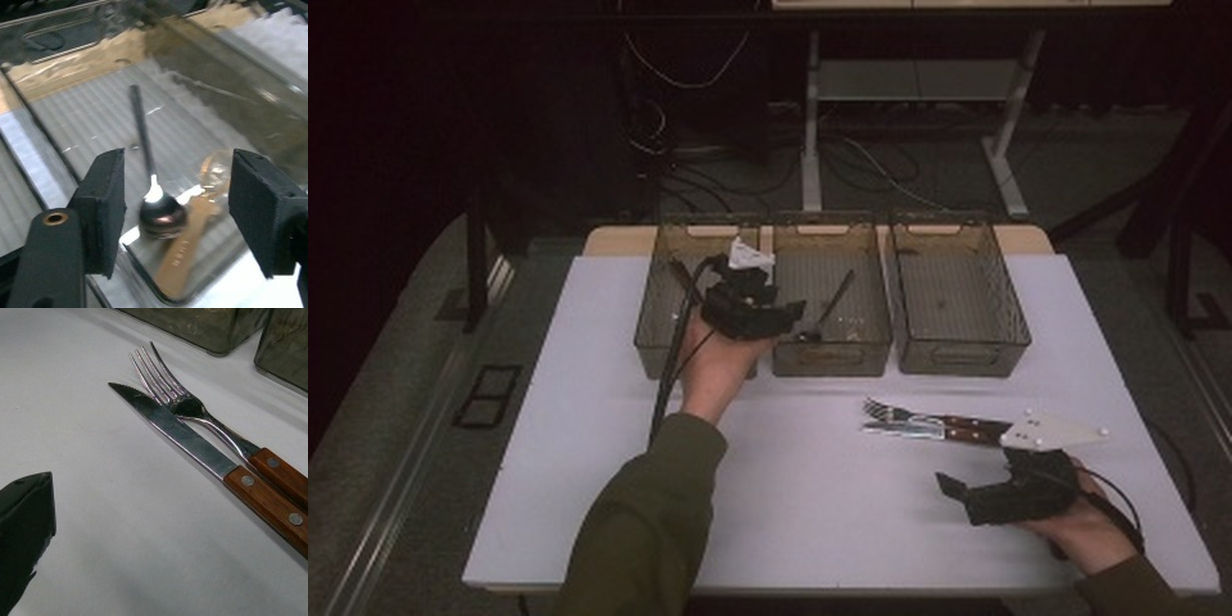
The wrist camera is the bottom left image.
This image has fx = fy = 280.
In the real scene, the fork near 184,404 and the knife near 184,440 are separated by 31 millimeters, point to point.
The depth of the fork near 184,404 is 179 millimeters.
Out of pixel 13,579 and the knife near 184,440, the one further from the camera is the knife near 184,440.
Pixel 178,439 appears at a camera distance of 162 millimeters.
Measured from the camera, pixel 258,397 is 186 millimeters away.
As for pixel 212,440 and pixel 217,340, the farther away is pixel 217,340.
